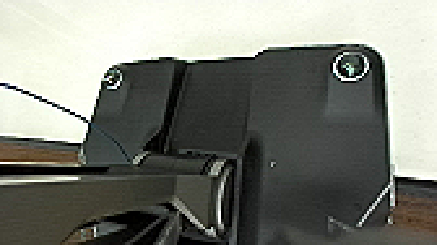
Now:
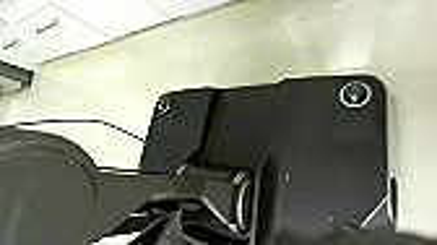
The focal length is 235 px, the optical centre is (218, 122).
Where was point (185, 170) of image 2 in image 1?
[145, 158]
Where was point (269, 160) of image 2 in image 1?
[251, 144]
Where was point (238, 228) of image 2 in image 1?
[216, 231]
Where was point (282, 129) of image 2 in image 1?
[266, 106]
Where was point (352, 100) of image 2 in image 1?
[347, 73]
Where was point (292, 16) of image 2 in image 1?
out of view
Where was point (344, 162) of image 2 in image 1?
[340, 144]
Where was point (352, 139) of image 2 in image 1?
[348, 117]
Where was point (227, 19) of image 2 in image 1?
out of view
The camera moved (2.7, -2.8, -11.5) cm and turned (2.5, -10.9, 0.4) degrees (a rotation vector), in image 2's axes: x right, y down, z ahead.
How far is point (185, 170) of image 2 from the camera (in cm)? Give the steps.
In image 1: (145, 158)
Lens distortion: small
With the camera's turn undone = (145, 158) rotated by (-2.5, 10.9, -0.4) degrees = (192, 167)
Shift in x = 192 - 185 = 7 px, too small to triangulate
Depth by eye ≈ 54.7 cm
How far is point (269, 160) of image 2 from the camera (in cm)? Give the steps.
In image 1: (251, 144)
Lens distortion: small
With the camera's turn undone = (251, 144) rotated by (-2.5, 10.9, -0.4) degrees = (299, 155)
Shift in x = 299 - 269 = 30 px
Pixels from centre = 299 - 218 = 81 px
Depth = (focal length * move right - pixels from centre * move ahead) / shift = (235 * 2.7 - 81 * (-11.5)) / 30 = (634.5 - (-931.5)) / 30 = 1566 / 30 = 52.2 cm
